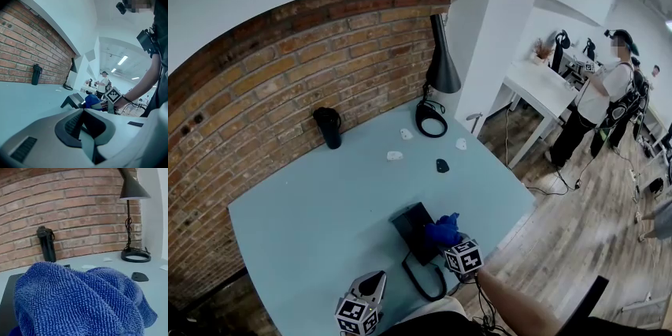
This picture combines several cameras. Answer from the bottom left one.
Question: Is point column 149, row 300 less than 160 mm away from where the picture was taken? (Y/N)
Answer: N

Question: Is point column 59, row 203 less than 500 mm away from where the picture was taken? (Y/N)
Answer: N

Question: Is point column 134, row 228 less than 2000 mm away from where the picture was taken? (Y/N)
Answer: Y

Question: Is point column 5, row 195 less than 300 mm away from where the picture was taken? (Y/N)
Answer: N

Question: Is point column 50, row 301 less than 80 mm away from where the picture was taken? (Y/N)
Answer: Y

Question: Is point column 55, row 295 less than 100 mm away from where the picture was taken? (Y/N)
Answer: Y

